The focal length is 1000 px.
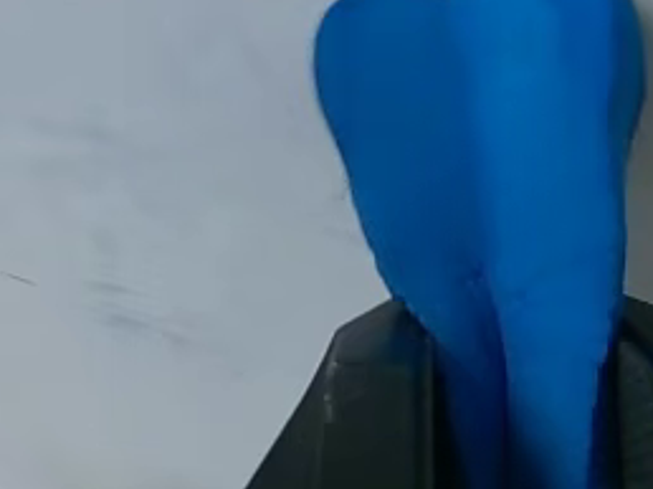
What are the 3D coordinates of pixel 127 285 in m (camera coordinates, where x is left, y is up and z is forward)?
(0.030, -0.006, 0.155)

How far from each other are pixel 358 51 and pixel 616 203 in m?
0.028

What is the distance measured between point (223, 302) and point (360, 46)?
62mm

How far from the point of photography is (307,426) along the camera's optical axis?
0.074m

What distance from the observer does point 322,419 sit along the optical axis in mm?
73

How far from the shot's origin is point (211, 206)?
13.6cm

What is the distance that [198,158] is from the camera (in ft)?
0.431

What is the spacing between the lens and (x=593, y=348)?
79 mm

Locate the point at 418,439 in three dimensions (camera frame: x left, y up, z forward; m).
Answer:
(-0.006, -0.013, 0.069)

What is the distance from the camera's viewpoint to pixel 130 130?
135 millimetres

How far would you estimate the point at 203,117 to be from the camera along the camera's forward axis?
0.417ft

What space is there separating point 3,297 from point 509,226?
0.383 feet

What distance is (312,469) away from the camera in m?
0.069

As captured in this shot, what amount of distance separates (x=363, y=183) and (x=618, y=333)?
0.026m

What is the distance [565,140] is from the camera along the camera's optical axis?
0.084 metres

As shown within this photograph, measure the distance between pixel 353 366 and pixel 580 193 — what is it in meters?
0.024

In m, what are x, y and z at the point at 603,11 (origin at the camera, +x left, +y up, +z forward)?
(-0.025, 0.021, 0.087)
